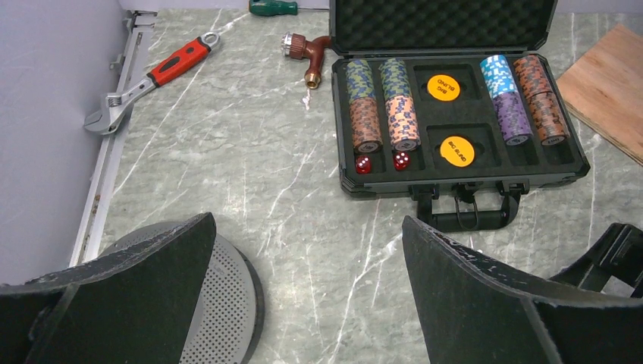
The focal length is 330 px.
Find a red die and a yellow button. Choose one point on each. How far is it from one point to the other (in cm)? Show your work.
Red die: pixel (362, 163), depth ≈ 43.7 cm
Yellow button: pixel (456, 148), depth ≈ 45.9 cm
Difference in the image plane ≈ 13.7 cm
Depth difference = 45.9 - 43.7 = 2.2 cm
Distance = sqrt(difference in the image plane^2 + depth difference^2) = sqrt(13.7^2 + 2.2^2) = 13.9 cm
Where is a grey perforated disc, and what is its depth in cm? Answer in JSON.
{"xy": [224, 333], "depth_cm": 33.8}
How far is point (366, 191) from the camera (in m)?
0.44
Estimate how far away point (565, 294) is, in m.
0.06
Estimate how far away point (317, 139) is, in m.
0.50
